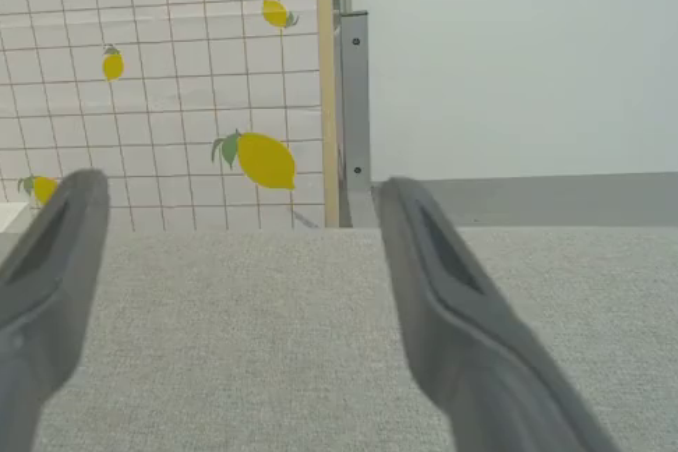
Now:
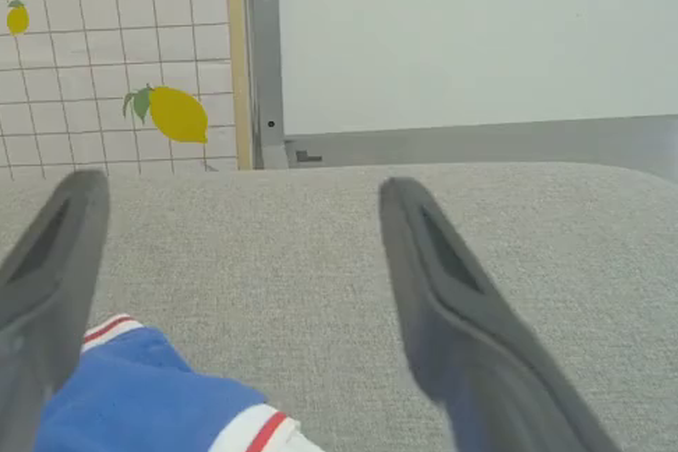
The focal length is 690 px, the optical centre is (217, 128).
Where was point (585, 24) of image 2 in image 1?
out of view
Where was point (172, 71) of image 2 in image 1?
[261, 117]
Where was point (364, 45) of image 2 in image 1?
[456, 91]
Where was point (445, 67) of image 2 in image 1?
[541, 115]
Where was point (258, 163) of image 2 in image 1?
[344, 210]
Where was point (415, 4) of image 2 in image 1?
[509, 51]
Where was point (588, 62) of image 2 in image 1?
out of view
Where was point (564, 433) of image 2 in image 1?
on the gripper
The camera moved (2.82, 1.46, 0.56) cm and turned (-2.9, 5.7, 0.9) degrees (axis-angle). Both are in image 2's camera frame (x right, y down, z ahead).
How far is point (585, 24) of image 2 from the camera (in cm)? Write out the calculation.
In image 1: out of view, so can't triangulate
Depth ≈ 108.4 cm
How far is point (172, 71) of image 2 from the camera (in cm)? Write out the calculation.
In image 1: (261, 117)
Lens distortion: small
Corrected for the turn = (261, 117) rotated by (2.9, -5.7, -0.9) degrees = (192, 82)
Disparity in x = 192 − 172 = 20 px
Pixels from centre = 192 − 217 = -25 px
Depth = (focal length × move right − pixels from centre × move ahead) ÷ disparity = (690 × 2.82 − (-25) × 0.56) ÷ 20 = (1945.8 − (-14)) ÷ 20 = 1959.8 ÷ 20 = 98.0 cm
